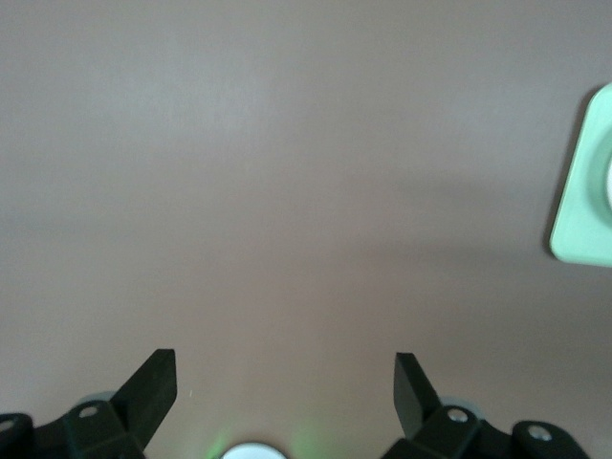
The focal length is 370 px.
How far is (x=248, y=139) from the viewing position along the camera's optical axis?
22.43 inches

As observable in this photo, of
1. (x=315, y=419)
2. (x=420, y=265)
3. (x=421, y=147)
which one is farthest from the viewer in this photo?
(x=315, y=419)

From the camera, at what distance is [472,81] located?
53.7 centimetres

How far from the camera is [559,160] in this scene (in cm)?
55.7

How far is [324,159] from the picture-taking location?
571 mm

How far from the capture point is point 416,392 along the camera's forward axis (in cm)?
12.0

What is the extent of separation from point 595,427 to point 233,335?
659 millimetres

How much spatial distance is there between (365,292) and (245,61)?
405 millimetres

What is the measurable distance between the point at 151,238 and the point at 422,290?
0.457 m

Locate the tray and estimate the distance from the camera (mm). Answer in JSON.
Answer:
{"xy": [583, 220], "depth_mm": 569}

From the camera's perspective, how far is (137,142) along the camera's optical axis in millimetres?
578

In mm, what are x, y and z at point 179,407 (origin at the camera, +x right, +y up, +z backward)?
(-242, -325, -687)

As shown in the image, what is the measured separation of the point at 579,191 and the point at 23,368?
1000 millimetres

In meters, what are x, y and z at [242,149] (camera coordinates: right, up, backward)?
(-0.103, 0.130, -0.574)

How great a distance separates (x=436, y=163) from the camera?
1.855 feet

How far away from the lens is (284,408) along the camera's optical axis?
676 mm

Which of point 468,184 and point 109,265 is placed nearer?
point 468,184
